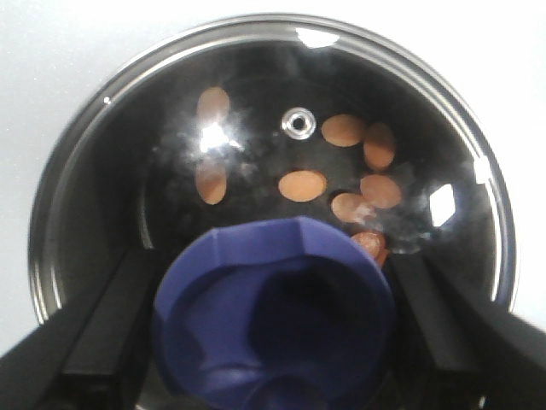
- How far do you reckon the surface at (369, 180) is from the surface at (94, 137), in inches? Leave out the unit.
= 5.2
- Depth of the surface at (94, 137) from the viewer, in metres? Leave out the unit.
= 0.142
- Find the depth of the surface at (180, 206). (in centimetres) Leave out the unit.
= 22.2
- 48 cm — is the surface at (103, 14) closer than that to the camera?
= Yep.
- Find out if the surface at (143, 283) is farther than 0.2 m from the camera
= Nope.
